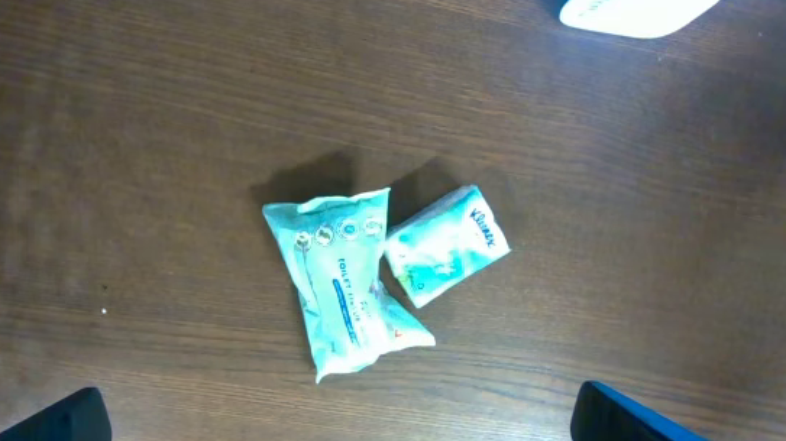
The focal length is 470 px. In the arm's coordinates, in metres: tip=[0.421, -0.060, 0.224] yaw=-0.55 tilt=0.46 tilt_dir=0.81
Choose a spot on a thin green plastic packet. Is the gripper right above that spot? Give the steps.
Thin green plastic packet: pixel (329, 230)
Spot straight below the gripper: (309, 295)
Gap right in the image ≈ 0.012 m
Gap up in the image ≈ 0.041 m
Image right, in the arm's axes = (cos(yaw), sin(yaw)) = (cos(-0.55), sin(-0.55)) = (0.853, -0.523)
Image up, in the arm's axes = (-sin(yaw), cos(yaw)) = (0.523, 0.853)
Move = gap right × image right + gap up × image up = 0.012 × (0.853, -0.523) + 0.041 × (0.523, 0.853) = (0.032, 0.029) m
Goal = tip + move = (0.421, -0.060) + (0.032, 0.029) = (0.453, -0.031) m
Length of the move = √(0.032² + 0.029²) = 0.043 m
Lined up (within 0.02 m)? 0.043 ≥ 0.02, so no
